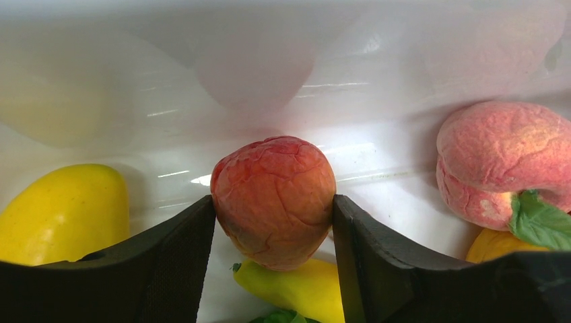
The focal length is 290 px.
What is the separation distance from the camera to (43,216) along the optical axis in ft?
0.40

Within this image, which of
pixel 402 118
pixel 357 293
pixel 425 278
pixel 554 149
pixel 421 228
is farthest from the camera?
pixel 421 228

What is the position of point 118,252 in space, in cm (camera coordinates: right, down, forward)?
(-4.5, 2.3, 7.7)

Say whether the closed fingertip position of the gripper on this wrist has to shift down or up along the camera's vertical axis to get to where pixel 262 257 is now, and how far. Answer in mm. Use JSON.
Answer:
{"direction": "down", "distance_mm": 23}

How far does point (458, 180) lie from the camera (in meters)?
0.16

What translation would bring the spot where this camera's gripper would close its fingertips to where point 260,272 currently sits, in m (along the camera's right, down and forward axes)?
(-0.008, 0.040, 0.010)

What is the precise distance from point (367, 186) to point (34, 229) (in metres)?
0.17

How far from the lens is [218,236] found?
178 mm

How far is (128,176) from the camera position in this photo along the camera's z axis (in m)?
0.17

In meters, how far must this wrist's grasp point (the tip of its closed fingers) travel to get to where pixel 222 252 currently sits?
0.06

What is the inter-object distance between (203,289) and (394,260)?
14.3 cm

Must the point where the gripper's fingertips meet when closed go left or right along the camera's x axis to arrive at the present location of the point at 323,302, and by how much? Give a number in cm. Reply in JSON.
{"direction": "right", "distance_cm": 2.6}

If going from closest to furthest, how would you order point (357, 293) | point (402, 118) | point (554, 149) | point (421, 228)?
1. point (357, 293)
2. point (554, 149)
3. point (402, 118)
4. point (421, 228)

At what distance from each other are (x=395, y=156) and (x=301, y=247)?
0.10 metres

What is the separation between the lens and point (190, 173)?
172mm

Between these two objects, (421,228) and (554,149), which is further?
(421,228)

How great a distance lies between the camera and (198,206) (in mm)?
125

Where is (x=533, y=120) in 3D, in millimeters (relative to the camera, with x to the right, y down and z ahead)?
(117, -21, 137)

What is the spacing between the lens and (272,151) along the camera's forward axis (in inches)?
5.11

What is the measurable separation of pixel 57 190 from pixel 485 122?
204 millimetres

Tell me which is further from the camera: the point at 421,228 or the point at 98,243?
the point at 421,228

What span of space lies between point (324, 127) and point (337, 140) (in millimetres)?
15

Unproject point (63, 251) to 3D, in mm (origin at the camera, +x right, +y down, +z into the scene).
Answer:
(-95, 36, 122)

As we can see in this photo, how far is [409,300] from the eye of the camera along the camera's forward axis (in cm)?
5.8

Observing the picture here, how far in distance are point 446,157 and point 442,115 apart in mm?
28

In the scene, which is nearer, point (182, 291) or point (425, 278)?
point (425, 278)

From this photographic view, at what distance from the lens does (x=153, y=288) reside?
78 millimetres
